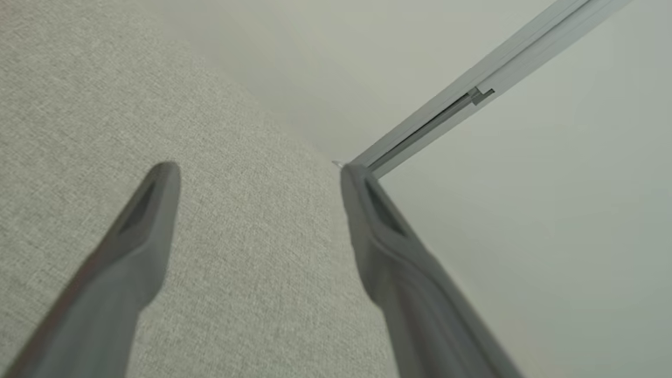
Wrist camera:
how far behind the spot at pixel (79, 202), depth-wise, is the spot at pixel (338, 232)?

about 166 mm

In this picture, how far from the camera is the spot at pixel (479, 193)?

about 830 mm

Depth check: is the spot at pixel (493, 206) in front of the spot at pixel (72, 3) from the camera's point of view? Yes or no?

no

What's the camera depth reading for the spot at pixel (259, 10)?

about 642 mm

